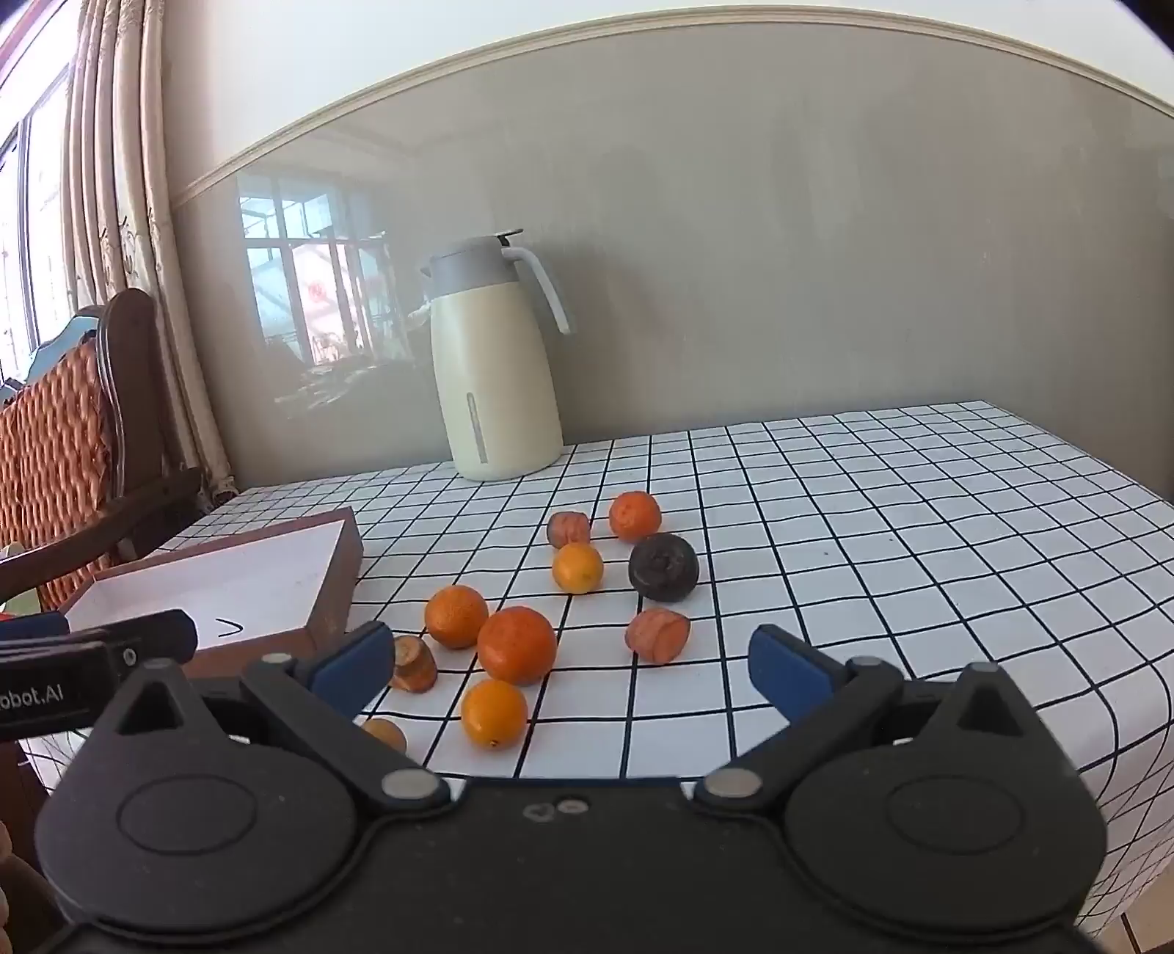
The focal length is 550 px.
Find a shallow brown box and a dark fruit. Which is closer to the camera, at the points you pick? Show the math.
Shallow brown box: at (275, 588), depth ≈ 43.5 cm
Dark fruit: at (662, 564), depth ≈ 32.8 cm
Compare the depths: 32.8 < 43.5
Closer to the camera: dark fruit
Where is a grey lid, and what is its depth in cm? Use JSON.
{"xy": [475, 263], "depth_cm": 54.3}
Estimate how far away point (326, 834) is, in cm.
4.4
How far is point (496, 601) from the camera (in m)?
0.370
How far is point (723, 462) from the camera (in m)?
0.547
